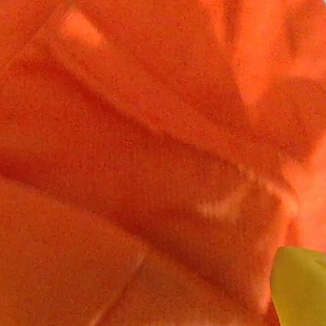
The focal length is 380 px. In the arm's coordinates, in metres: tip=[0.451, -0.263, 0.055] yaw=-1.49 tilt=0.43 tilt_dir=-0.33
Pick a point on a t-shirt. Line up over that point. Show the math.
T-shirt: at (92, 91)
Where the gripper would land: (115, 261)
Error right in the image ~ -0.002 m
Error up in the image ~ 0.045 m
Image right, in the arm's axes = (cos(yaw), sin(yaw)) = (cos(-1.49), sin(-1.49)) = (0.081, -0.997)
Image up, in the arm's axes = (-sin(yaw), cos(yaw)) = (0.997, 0.081)
Move = error right * image right + error up * image up = -0.002 * (0.081, -0.997) + 0.045 * (0.997, 0.081) = (0.045, 0.006) m
Goal = tip + move = (0.451, -0.263) + (0.045, 0.006) = (0.496, -0.257) m
Length of the move = sqrt(0.045**2 + 0.006**2) = 0.045 m
Lined up before moving (within 0.02 m)? 0.045 >= 0.02, so no
